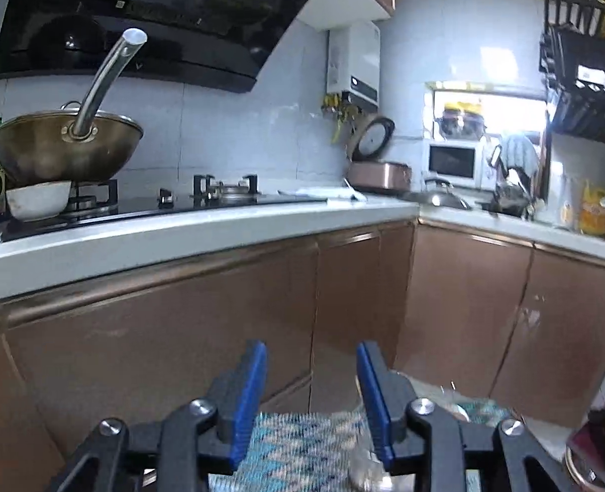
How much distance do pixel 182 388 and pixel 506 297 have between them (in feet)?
3.349

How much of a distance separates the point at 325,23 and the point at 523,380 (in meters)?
1.770

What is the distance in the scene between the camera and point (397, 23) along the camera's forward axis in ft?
4.890

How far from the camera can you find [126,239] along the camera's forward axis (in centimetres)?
32.2

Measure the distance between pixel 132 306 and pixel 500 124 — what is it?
1768 mm

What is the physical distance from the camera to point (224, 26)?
0.735m

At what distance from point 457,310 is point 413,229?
0.344 m

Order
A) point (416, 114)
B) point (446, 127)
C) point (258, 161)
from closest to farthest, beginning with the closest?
1. point (258, 161)
2. point (446, 127)
3. point (416, 114)

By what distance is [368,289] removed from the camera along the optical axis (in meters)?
0.865

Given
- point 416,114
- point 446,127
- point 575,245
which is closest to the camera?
point 575,245

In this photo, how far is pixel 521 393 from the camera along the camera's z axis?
0.859 meters

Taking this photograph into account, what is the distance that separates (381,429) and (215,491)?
410 mm

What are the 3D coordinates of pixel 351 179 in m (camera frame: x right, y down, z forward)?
(0.251, -0.346, 1.559)

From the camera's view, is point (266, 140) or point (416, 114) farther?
point (416, 114)

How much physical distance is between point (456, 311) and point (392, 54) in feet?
4.931

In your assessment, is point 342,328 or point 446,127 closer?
point 342,328

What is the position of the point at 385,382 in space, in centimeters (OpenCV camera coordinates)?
(2.5, 4.1, 8.4)

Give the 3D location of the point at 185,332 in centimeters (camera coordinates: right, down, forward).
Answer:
(-17.3, 12.4, 41.7)

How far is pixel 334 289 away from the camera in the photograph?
0.720 m

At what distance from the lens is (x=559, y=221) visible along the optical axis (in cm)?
109.8

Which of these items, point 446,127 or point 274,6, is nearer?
point 274,6

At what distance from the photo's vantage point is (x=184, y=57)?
30.04 inches

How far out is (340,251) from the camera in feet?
2.332
